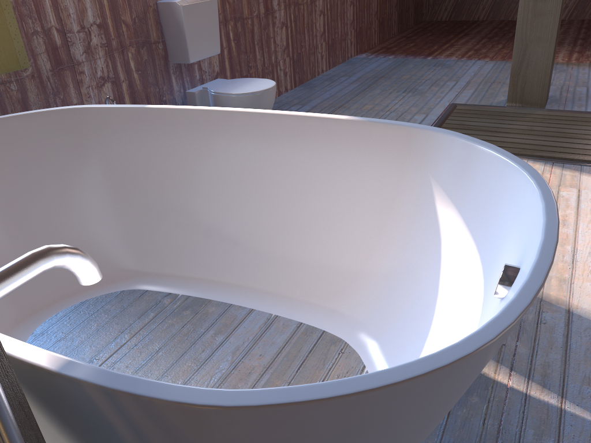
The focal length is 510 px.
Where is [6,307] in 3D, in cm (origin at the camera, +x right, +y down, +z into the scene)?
(-103, 31, 183)

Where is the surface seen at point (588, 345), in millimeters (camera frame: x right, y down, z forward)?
(898, 379, 1566)

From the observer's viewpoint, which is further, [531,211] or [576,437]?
[576,437]

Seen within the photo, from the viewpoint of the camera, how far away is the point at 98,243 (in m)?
2.04

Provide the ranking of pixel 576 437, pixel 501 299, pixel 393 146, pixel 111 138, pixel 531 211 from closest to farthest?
pixel 501 299 < pixel 531 211 < pixel 576 437 < pixel 393 146 < pixel 111 138

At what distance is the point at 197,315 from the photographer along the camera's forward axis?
1829 mm

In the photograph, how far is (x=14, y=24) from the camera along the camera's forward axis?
2208 millimetres

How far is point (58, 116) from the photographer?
6.42ft

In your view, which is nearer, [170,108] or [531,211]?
[531,211]

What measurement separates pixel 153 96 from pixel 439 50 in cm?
376

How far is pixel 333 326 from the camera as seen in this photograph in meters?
1.71

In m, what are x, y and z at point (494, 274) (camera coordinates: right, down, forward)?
(0.44, 0.12, 1.14)

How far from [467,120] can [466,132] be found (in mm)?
255

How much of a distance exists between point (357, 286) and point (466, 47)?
4.92 meters

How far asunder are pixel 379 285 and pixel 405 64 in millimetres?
4071

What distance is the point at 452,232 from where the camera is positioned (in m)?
1.39

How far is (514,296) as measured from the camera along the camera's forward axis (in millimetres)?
764

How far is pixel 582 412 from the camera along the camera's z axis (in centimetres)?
135

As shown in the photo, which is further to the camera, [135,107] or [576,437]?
[135,107]

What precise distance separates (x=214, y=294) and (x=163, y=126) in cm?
65

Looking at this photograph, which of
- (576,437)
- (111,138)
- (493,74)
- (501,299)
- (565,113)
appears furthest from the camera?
(493,74)

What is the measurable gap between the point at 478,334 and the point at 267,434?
31cm

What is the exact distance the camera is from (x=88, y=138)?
1976 mm
